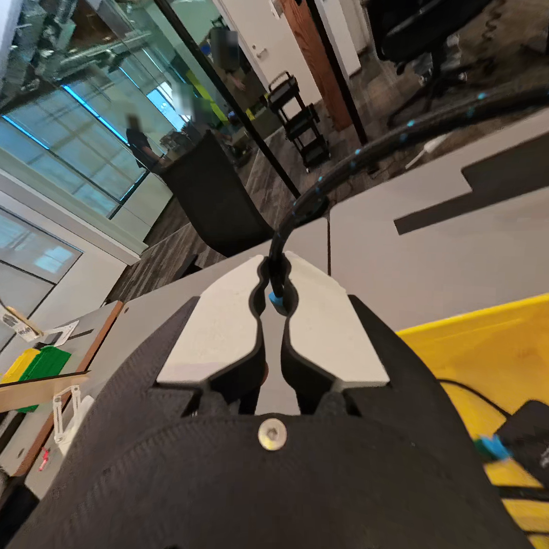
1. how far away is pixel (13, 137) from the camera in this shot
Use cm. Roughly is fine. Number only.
366
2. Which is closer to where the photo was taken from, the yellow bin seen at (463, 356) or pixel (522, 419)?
pixel (522, 419)
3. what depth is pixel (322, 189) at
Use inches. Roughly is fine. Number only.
3
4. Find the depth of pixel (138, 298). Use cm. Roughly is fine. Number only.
120
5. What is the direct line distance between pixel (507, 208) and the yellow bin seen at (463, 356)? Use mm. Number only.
257
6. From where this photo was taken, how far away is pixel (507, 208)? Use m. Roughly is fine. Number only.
0.35
